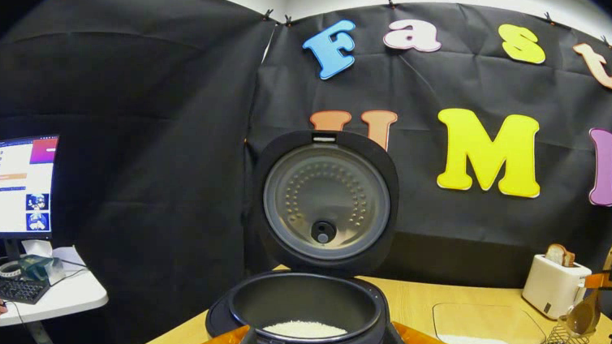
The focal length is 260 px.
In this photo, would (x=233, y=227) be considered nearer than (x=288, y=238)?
No

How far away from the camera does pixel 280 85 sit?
1016 millimetres

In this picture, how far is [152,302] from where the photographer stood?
711mm

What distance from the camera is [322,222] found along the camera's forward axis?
1.213 feet

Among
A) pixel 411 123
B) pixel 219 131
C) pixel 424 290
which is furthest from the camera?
pixel 219 131

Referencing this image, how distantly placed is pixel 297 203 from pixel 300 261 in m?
0.100

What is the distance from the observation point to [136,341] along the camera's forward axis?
2.026 feet

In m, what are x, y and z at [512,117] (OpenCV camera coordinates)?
(0.616, -0.236, 0.591)

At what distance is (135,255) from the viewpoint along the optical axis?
705 mm

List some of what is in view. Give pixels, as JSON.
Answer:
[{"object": "chopstick holder", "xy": [562, 342]}, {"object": "rice cooker", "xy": [301, 337]}]

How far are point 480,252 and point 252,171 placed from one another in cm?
87.5

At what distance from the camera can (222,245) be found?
3.065ft

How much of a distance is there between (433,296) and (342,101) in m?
0.785

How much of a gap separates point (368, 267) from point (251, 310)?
0.184 metres

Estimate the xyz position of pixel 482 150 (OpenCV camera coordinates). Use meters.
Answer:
(0.520, -0.102, 0.642)

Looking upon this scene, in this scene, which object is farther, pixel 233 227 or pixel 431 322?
pixel 233 227

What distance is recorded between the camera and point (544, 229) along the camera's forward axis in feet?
1.651

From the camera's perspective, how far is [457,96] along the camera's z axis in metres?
0.700
